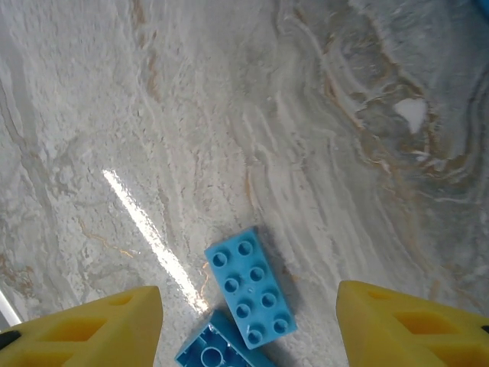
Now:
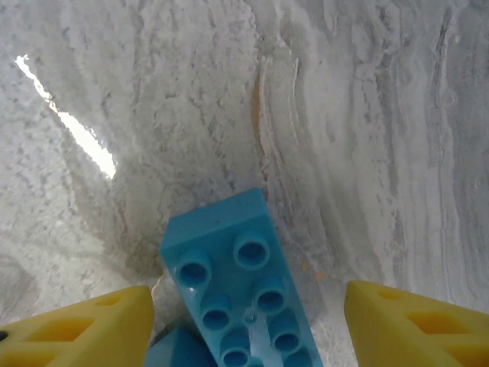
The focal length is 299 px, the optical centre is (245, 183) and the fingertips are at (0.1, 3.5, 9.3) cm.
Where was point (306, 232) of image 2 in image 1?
[281, 249]
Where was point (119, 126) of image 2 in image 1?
[188, 201]
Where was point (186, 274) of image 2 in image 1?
[216, 262]
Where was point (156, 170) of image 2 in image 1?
[204, 220]
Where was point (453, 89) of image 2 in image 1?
[342, 170]
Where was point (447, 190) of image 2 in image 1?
[356, 221]
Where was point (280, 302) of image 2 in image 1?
[262, 277]
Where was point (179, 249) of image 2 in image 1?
[213, 250]
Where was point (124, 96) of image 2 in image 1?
[191, 188]
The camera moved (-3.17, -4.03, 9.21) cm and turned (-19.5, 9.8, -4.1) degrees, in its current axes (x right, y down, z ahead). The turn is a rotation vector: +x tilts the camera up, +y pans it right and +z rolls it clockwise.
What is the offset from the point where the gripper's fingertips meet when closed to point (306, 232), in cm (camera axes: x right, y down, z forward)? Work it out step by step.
Match in image 1: (281, 249)
Lens distortion: small
Without the rotation = (281, 249) rotated by (19.5, -9.8, 4.1) degrees = (228, 146)
Shift in y = 146 − 232 = -86 px
Pixels from centre = 146 − 183 = -37 px
Depth = (focal length × move down − pixels from centre × move ahead) / shift = (299 × (-4.03) − (-37) × 9.21) / (-86) = (-1204.97 − (-340.77)) / (-86) = -864.2 / (-86) = 10.0 cm
Right of the camera = (x − centre x) × depth / focal length = (306 − 245) × 10.0 / 299 = 2.0 cm
Down from the camera = (y − centre y) × depth / focal length = (232 − 183) × 10.0 / 299 = 1.6 cm
From the fingertips = (right, down, depth) − fingertips = (2.0, 1.6, 10.0) − (0.1, 3.5, 9.3) = (1.9, -1.9, 0.7) cm
Between the fingers? maybe
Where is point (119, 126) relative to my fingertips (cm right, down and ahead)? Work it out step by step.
Match in image 1: (188, 201)
Lens distortion: small
Without the rotation = (188, 201) rotated by (19.5, -9.8, 4.1) degrees = (131, 88)
Shift in y = 88 − 126 = -38 px
Pixels from centre = 88 − 183 = -95 px
Depth = (focal length × move down − pixels from centre × move ahead) / shift = (299 × (-4.03) − (-95) × 9.21) / (-38) = (-1204.97 − (-874.95)) / (-38) = -330.02 / (-38) = 8.7 cm
Right of the camera = (x − centre x) × depth / focal length = (119 − 245) × 8.7 / 299 = -3.7 cm
Down from the camera = (y − centre y) × depth / focal length = (126 − 183) × 8.7 / 299 = -1.7 cm
From the fingertips = (right, down, depth) − fingertips = (-3.7, -1.7, 8.7) − (0.1, 3.5, 9.3) = (-3.8, -5.2, -0.6) cm
Between the fingers? no
